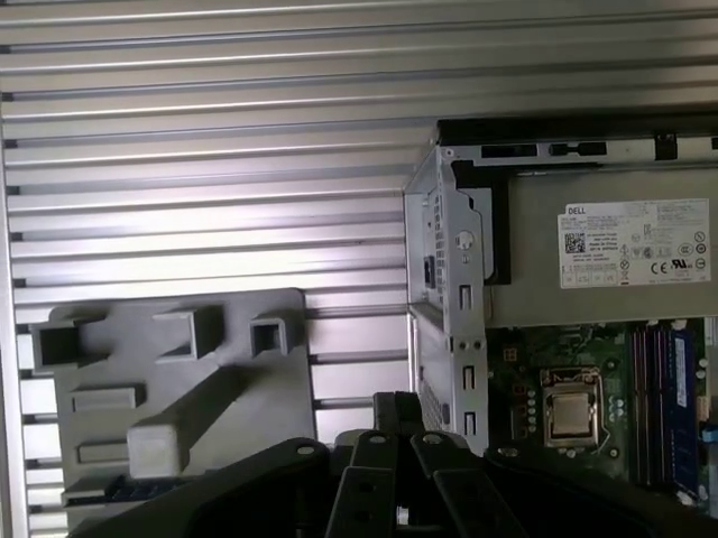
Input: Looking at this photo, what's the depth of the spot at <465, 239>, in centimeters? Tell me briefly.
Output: The spot at <465, 239> lies at roughly 20.7cm from the camera.
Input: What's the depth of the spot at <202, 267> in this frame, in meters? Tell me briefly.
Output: The estimated depth of the spot at <202, 267> from the camera is 0.378m.
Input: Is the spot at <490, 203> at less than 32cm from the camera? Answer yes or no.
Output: Yes.
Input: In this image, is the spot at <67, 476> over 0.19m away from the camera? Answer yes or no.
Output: Yes.
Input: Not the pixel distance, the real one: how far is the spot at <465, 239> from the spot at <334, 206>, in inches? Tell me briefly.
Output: Measured point to point, the spot at <465, 239> and the spot at <334, 206> are 7.3in apart.
